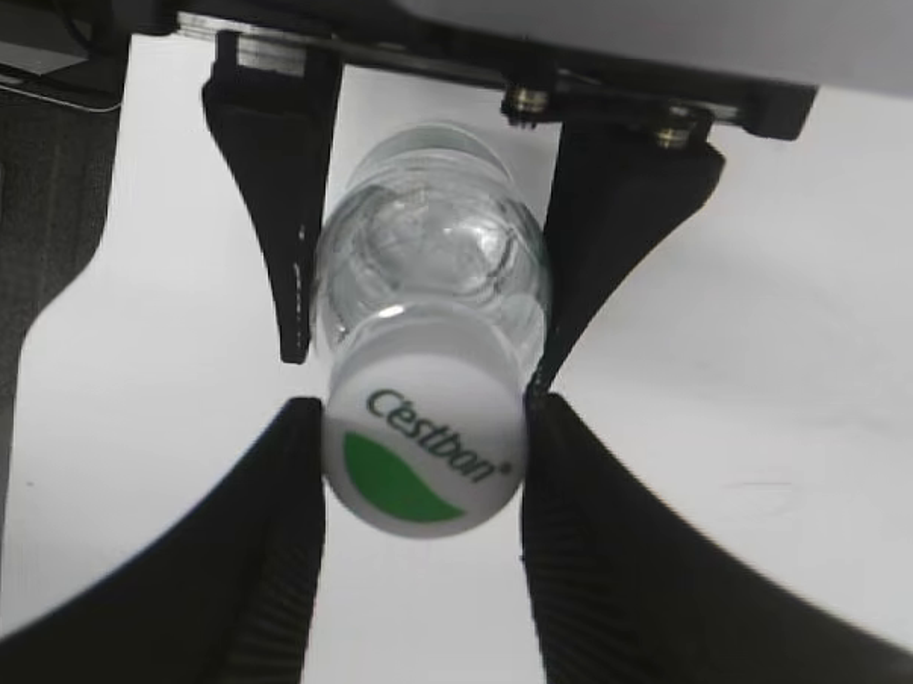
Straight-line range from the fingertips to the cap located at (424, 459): 0.02 meters.
